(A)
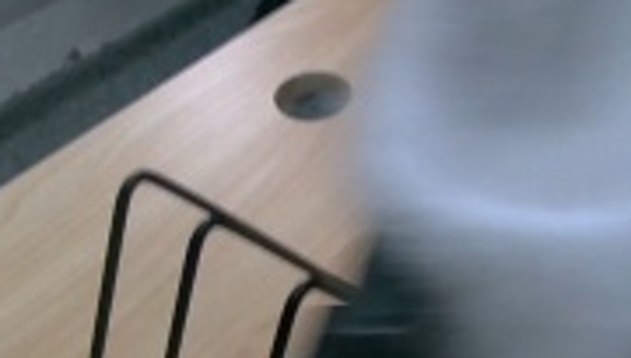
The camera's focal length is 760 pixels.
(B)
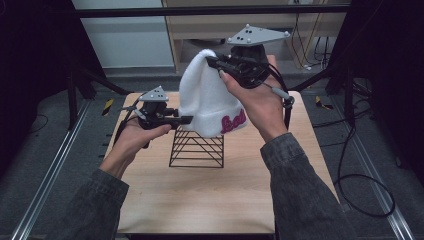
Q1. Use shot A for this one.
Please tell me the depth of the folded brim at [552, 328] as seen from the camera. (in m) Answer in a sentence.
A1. The depth is 0.078 meters.

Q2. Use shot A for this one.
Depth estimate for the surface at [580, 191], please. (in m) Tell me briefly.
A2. Maybe 0.079 meters.

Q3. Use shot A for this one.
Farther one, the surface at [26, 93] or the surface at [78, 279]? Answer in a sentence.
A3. The surface at [26, 93] sits farther back.

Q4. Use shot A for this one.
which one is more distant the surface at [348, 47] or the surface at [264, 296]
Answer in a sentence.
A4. The surface at [348, 47] is further.

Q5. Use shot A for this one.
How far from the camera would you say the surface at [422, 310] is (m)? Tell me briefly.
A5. Looks like 0.079 meters.

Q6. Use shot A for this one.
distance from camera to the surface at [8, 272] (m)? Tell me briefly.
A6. Approximately 0.424 meters.

